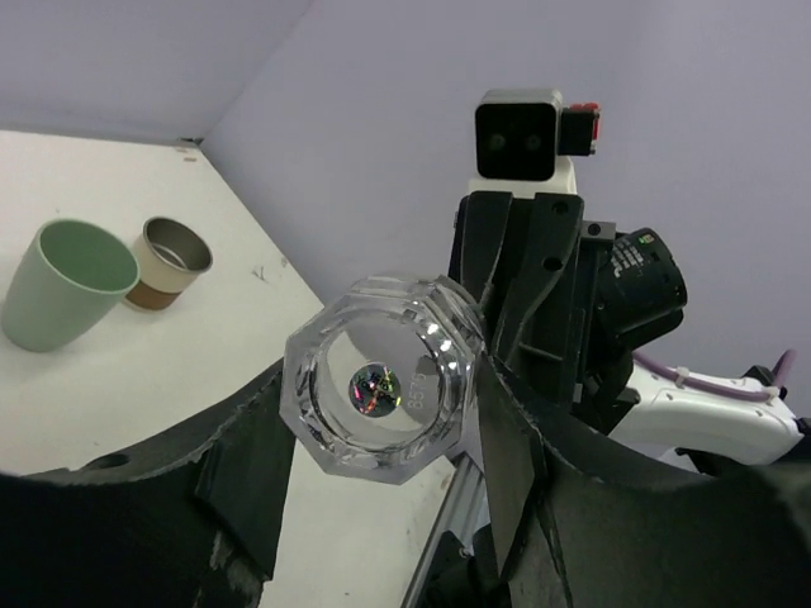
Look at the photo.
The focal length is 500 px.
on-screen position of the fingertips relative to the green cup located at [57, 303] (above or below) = below
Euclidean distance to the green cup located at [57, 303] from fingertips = 14.1in
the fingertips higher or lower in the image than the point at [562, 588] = higher
